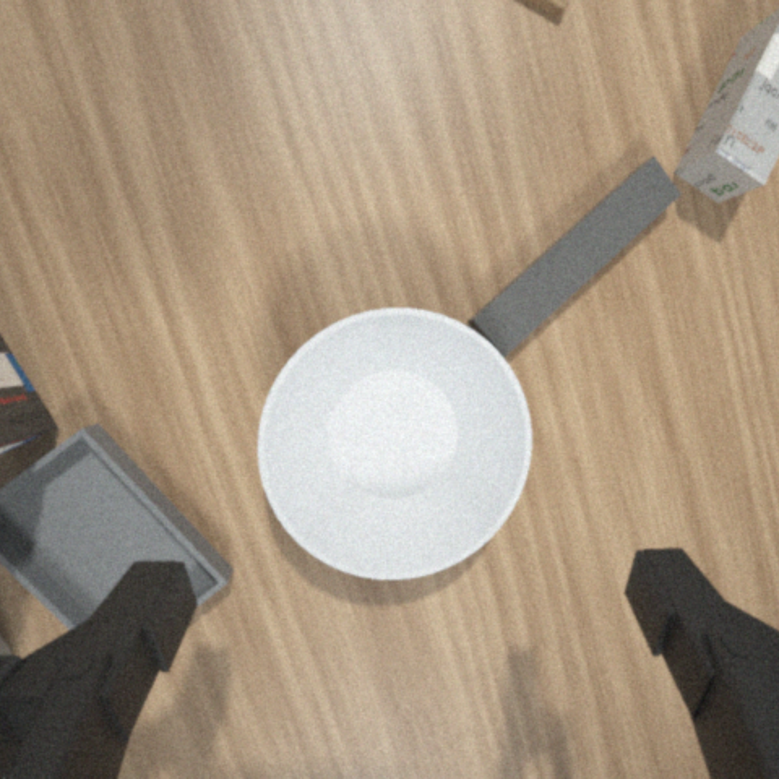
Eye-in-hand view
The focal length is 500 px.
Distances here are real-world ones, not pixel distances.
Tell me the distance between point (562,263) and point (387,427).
0.083 meters.
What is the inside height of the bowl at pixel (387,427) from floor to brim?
0.020 meters.
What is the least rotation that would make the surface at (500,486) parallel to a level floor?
50°.
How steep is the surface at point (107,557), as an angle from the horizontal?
0°.
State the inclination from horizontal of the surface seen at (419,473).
0°.
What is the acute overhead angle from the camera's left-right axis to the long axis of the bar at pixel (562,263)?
42°.
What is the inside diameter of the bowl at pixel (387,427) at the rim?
0.079 meters.
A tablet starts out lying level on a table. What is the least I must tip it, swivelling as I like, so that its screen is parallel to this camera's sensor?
7°.
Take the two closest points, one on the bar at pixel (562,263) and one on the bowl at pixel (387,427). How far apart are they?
0.014 meters.
